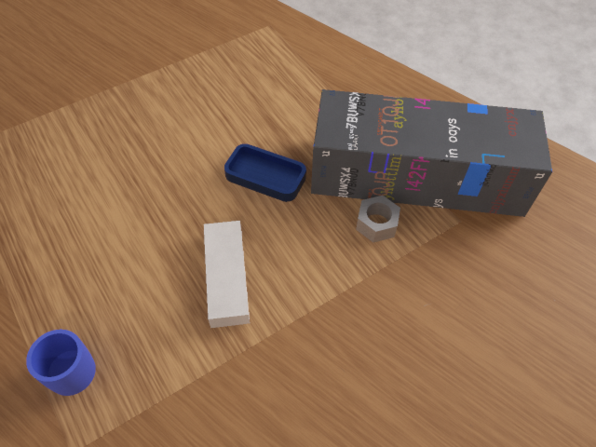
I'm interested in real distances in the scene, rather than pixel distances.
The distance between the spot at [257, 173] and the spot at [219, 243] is 8cm.
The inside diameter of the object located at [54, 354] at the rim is 3cm.
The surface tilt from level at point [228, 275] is 0 degrees.
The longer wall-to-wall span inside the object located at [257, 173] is 6cm.
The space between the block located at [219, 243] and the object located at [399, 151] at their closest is 7cm.
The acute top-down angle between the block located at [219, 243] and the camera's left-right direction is 82 degrees.
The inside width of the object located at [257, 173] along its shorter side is 3cm.
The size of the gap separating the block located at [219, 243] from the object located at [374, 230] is 9cm.
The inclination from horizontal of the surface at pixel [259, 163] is 1 degree.
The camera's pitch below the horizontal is 56 degrees.
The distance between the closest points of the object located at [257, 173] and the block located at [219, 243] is 4cm.
